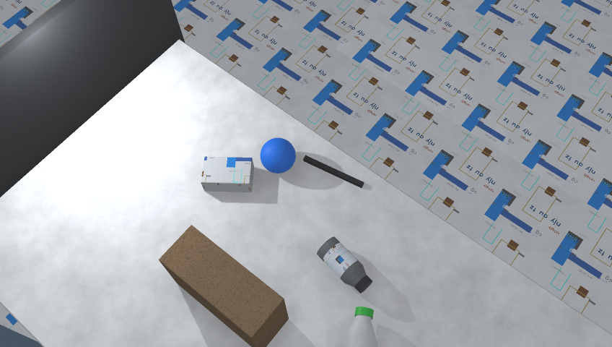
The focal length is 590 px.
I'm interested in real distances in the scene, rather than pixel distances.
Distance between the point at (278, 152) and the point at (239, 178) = 8.5 cm
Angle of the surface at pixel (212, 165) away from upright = 90 deg
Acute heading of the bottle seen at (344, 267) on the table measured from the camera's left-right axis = 48 deg
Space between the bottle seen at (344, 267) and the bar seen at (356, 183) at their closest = 11.9 cm
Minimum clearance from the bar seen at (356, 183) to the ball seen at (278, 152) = 1.9 cm
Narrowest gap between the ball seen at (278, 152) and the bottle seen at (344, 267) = 15.7 cm
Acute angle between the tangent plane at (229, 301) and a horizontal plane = 0 deg
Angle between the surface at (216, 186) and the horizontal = 89 deg
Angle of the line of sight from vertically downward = 27 deg
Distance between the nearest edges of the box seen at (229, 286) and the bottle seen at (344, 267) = 10.7 cm
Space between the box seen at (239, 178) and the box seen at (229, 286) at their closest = 12.0 cm
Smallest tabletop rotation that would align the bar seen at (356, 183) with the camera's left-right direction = 28 deg
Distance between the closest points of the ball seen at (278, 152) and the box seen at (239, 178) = 1.5 cm
